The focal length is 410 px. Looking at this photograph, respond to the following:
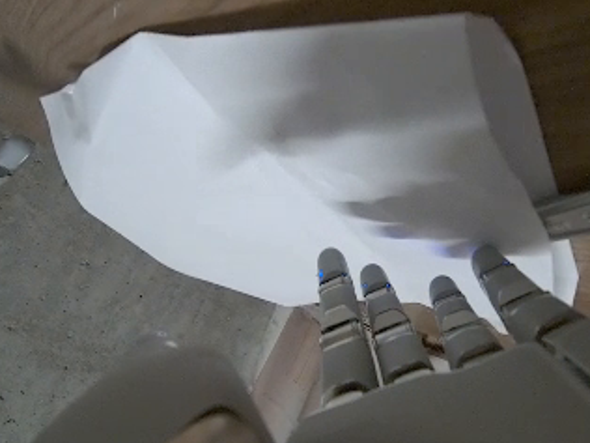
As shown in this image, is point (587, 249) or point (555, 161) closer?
point (555, 161)

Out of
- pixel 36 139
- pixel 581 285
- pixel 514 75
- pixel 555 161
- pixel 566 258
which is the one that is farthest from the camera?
pixel 36 139

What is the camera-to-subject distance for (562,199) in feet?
0.452

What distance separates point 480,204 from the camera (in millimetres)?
148

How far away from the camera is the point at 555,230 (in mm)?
148

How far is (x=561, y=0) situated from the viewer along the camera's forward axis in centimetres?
8.7

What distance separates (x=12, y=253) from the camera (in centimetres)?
70.8

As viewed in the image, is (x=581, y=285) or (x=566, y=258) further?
(x=581, y=285)

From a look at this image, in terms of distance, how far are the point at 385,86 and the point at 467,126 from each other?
0.028 m

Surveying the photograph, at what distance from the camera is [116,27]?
20.5cm

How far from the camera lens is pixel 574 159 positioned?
124 millimetres

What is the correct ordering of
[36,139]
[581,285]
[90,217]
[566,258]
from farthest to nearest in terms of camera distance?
[90,217] > [36,139] > [581,285] > [566,258]

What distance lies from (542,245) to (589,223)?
23mm

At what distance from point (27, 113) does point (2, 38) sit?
23.8cm

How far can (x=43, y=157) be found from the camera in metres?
0.728

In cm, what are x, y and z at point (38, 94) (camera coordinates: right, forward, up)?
(-22.5, 40.9, 10.0)

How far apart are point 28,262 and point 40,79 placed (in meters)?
0.464

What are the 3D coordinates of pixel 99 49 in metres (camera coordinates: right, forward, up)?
(-0.099, 0.237, 0.079)

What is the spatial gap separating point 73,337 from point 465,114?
2.641 feet

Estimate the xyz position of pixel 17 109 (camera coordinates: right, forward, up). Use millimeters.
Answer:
(-310, 523, 112)

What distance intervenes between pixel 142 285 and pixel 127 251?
0.066 m

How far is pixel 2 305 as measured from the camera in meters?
0.703

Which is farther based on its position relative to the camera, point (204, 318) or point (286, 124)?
point (204, 318)
